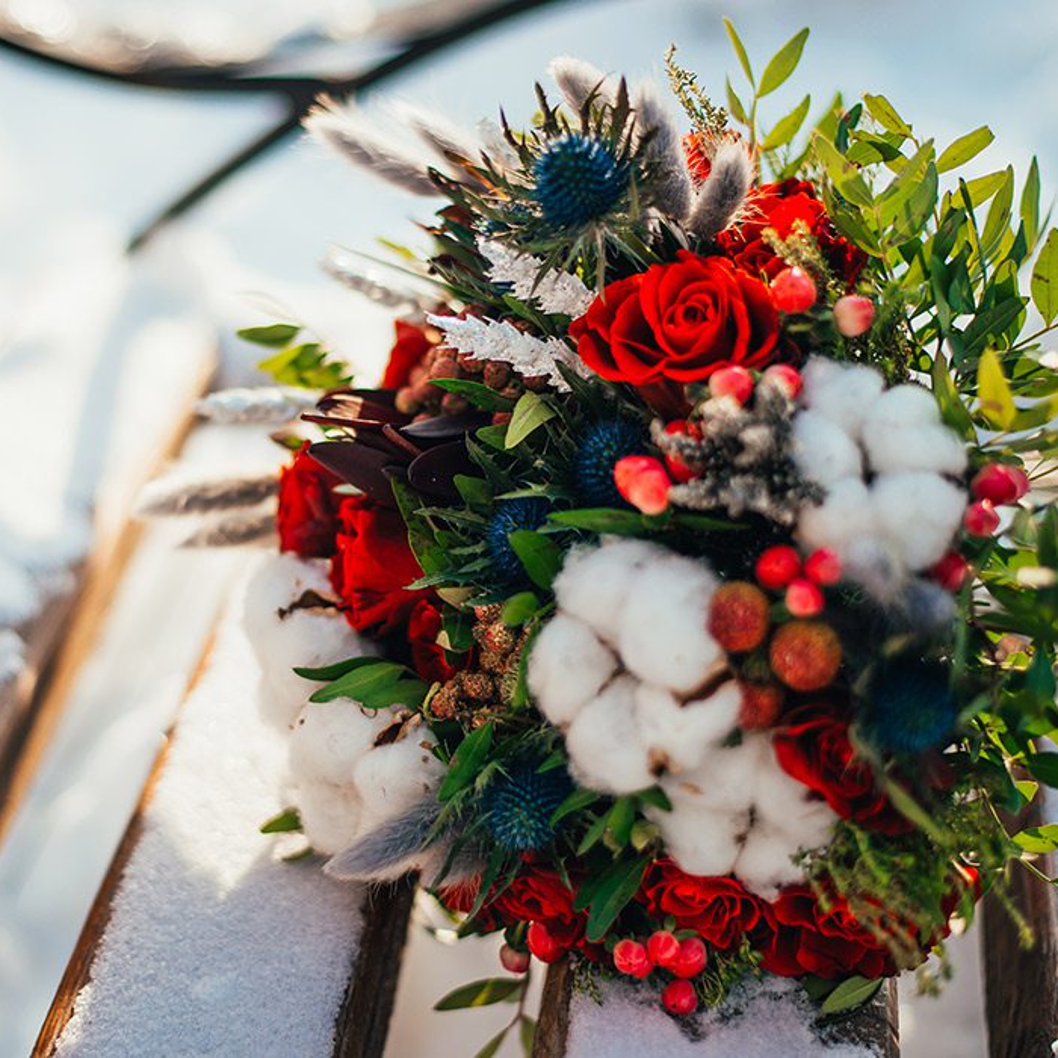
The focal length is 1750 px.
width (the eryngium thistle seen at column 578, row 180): 25 mm
